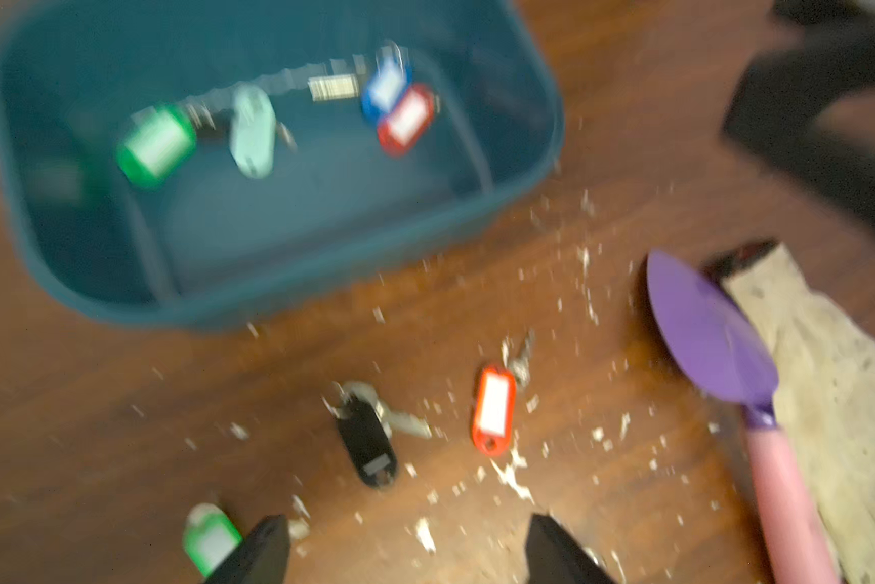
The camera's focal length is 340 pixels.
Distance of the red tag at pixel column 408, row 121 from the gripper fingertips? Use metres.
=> 0.222 metres
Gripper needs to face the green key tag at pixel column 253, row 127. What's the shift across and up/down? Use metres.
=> Left 0.092 metres and up 0.096 metres
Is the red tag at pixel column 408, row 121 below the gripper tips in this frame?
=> No
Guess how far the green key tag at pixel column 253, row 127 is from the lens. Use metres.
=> 0.213 metres
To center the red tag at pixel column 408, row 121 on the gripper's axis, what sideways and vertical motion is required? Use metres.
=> Right 0.005 metres and up 0.100 metres
